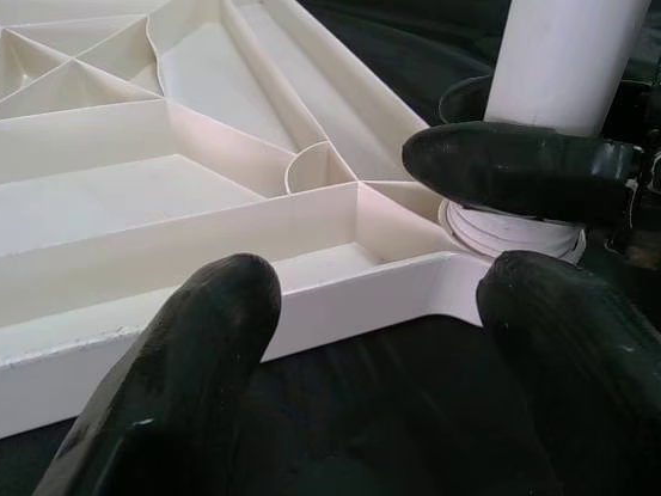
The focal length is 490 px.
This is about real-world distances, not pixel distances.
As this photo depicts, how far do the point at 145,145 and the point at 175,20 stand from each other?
11.4cm

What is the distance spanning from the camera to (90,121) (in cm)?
14.6

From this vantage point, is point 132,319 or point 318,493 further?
point 132,319

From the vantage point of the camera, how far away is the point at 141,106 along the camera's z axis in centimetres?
14.9

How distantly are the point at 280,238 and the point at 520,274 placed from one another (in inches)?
2.38

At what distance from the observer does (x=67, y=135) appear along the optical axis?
0.480 ft

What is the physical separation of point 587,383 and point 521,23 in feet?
0.20

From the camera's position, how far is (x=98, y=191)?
14.6 centimetres

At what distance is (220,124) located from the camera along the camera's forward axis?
0.461 ft

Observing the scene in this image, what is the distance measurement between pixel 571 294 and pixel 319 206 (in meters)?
0.07

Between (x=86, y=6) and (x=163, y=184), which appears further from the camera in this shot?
(x=86, y=6)

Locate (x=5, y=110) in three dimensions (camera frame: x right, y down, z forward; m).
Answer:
(-0.101, -0.043, 0.148)

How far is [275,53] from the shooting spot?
232mm

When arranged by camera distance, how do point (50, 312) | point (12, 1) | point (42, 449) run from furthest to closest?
1. point (12, 1)
2. point (50, 312)
3. point (42, 449)

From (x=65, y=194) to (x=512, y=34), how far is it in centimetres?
13.0

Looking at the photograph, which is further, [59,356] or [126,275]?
[126,275]

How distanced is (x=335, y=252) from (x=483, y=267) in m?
0.04

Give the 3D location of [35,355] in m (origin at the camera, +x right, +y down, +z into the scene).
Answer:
(-0.047, 0.017, 0.076)

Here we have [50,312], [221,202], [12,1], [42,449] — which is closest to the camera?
[42,449]

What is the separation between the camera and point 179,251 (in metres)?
0.11

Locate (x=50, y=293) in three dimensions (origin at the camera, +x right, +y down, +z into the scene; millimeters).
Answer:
(-62, 10, 106)

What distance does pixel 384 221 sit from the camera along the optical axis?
4.73 inches

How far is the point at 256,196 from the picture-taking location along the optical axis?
5.80 inches
